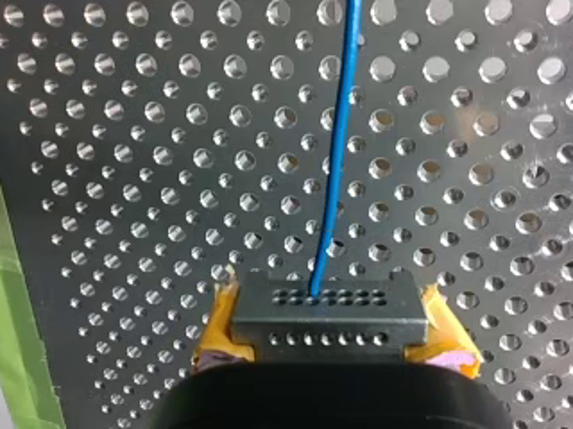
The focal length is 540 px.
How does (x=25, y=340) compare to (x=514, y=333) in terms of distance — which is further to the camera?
(x=25, y=340)

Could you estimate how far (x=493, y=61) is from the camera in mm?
192

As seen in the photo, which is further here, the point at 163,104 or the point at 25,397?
the point at 25,397

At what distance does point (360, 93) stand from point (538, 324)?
129 millimetres

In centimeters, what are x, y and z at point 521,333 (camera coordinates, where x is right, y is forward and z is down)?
(10.6, 23.5, 5.3)

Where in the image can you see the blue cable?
[339,151]

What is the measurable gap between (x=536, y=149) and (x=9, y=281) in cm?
28.6

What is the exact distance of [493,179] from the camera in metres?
0.210

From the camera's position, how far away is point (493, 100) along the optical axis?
0.649 feet

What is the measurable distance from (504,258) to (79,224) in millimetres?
207

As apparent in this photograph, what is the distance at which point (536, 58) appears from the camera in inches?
7.38

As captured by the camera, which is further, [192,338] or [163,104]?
[192,338]

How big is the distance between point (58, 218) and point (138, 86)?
92 mm

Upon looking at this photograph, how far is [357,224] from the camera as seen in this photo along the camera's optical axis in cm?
24.0

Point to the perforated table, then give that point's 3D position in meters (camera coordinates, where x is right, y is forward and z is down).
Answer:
[568, 179], at (0.108, 0.201, -0.013)

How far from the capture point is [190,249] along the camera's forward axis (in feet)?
0.887

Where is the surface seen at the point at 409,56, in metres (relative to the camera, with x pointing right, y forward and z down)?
(0.046, 0.200, -0.059)

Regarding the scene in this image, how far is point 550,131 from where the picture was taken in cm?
19.6

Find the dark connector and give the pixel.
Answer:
(330, 297)

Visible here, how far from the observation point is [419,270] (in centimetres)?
23.8
